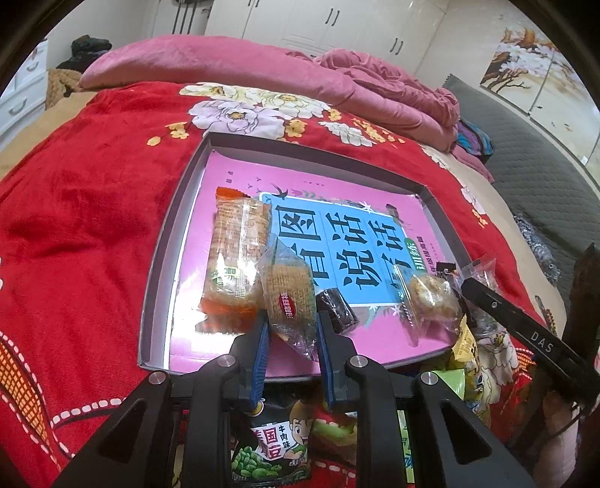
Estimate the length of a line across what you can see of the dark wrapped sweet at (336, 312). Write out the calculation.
True size: about 3.2 cm
Opposite edges: (321, 290), (349, 331)
Size in the image = sqrt((349 - 321)^2 + (331 - 290)^2) = 50 px
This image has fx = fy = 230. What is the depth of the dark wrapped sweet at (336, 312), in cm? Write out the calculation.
Depth = focal length * true size / size in the image = 230 * 3.2 / 50 = 14.7 cm
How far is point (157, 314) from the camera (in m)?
0.110
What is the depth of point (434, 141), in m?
0.744
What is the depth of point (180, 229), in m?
0.157
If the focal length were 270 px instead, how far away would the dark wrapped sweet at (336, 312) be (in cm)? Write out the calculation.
Depth = focal length * true size / size in the image = 270 * 3.2 / 50 = 17.3 cm
